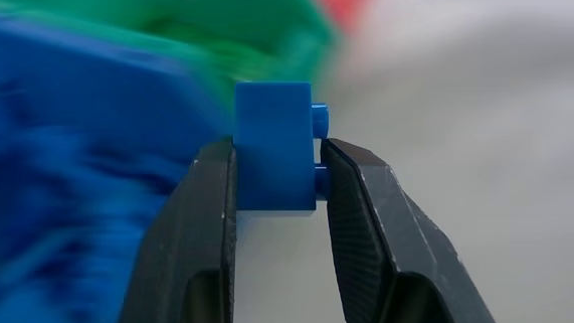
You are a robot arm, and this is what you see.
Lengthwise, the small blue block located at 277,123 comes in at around 3.0 centimetres.
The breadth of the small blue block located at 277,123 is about 1.8 centimetres.
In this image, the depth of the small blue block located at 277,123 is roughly 9.3 centimetres.
